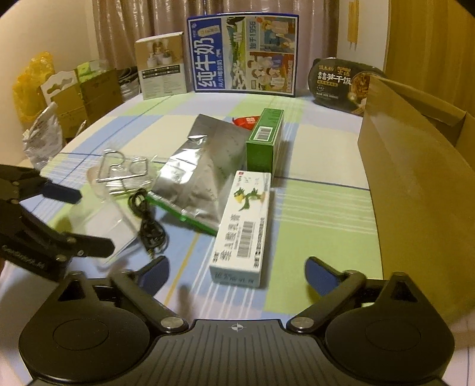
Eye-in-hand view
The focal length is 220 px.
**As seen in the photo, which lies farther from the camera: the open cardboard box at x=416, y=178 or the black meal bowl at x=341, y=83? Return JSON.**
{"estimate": "black meal bowl"}

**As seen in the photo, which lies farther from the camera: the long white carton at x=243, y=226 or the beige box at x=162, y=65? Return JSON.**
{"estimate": "beige box"}

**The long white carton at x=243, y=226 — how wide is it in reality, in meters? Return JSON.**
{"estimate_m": 0.039}

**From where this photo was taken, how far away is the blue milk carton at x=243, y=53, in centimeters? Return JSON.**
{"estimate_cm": 46.1}

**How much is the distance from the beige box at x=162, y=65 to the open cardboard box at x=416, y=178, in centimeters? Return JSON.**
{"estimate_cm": 61.6}

